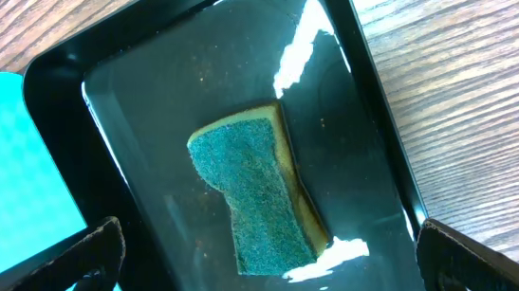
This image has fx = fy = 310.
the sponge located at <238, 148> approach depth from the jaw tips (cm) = 7
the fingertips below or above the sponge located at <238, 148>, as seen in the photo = below
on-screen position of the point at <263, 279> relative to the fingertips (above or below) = below
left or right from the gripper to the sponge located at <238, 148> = left
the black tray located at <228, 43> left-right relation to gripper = left
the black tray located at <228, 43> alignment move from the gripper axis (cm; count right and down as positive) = [-2, -4]
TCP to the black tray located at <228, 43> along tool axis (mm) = 115
